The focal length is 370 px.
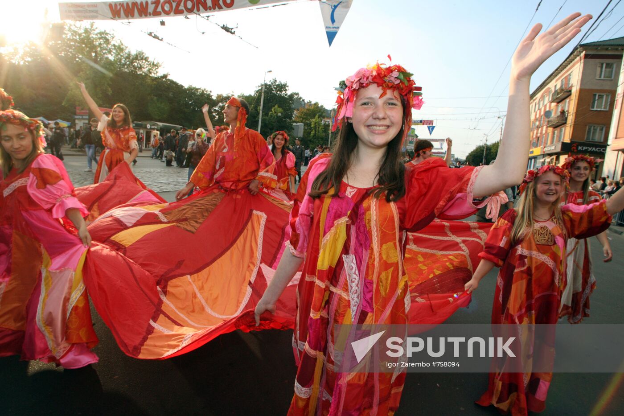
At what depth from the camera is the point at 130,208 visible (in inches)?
153

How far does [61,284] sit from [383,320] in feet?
7.64

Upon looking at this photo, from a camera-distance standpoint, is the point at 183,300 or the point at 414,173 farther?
the point at 183,300

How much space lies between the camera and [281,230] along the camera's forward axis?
4.38m

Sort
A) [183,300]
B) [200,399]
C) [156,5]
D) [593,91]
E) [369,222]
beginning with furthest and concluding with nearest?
[593,91] > [156,5] > [183,300] > [200,399] > [369,222]

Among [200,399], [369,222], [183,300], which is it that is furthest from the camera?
[183,300]

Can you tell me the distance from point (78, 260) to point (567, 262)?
456 centimetres

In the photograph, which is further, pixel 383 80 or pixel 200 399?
pixel 200 399

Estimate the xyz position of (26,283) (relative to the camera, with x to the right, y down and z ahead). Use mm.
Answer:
(-2101, 555, 2697)

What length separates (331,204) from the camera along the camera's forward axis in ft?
5.30

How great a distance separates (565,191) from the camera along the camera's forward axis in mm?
3516

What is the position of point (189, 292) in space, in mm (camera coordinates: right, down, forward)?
(-1081, 745, 3221)

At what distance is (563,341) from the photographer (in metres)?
3.96

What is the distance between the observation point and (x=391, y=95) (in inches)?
65.1

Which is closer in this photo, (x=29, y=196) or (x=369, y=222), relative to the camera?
(x=369, y=222)

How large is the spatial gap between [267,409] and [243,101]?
3.92 metres

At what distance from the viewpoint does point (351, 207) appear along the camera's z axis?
5.17ft

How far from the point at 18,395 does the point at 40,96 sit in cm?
4309

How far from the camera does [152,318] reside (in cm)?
268

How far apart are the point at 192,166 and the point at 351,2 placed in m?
5.45

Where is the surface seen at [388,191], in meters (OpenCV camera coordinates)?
(0.32, -0.07, 1.55)

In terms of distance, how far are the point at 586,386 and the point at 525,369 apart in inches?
41.1

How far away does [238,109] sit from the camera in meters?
4.92
